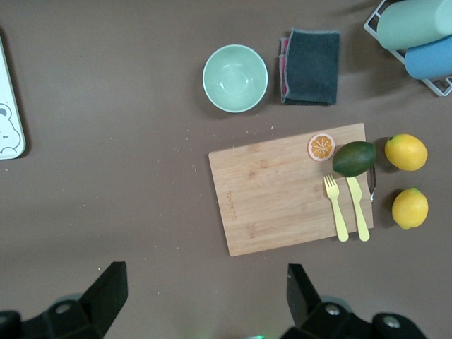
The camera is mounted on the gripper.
How much does the wrist need to advance for the fingertips to be even with the avocado at <357, 155>, in metres? roughly 0.354 m
Where do I need to move, side to side and up and down, to be pointing at the mint green bowl at <234, 74>, in metres? right: 0.028 m; up: 0.203 m
What side-to-side motion aligns the claw with the avocado at <357, 155>, in metres? right: 0.257 m
What forward advance puts the fingertips level with the mint green bowl at <234, 74>, in metres? roughly 0.395 m
